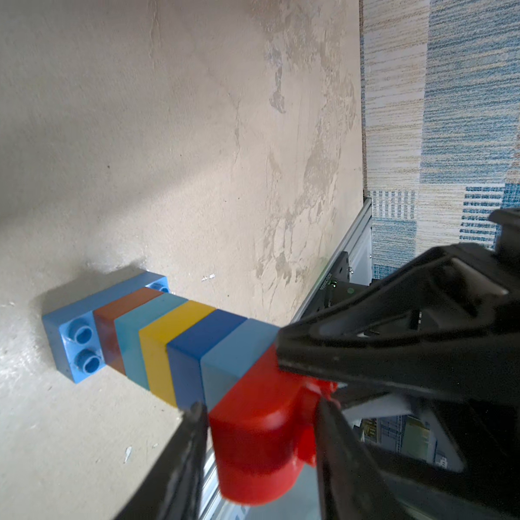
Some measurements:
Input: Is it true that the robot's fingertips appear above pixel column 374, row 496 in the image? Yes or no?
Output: Yes.
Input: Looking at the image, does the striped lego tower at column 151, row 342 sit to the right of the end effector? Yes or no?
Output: no
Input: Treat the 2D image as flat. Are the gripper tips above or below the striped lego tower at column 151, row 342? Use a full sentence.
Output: The gripper tips appear below the striped lego tower at column 151, row 342 in the 2D image.
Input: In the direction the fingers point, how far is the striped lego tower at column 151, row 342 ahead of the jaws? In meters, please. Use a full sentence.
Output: The approach-axis offset between the TCP and the striped lego tower at column 151, row 342 is 0.037 m.
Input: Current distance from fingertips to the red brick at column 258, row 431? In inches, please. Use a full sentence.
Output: From the end effector fingertips to the red brick at column 258, row 431 it is 0.5 in.
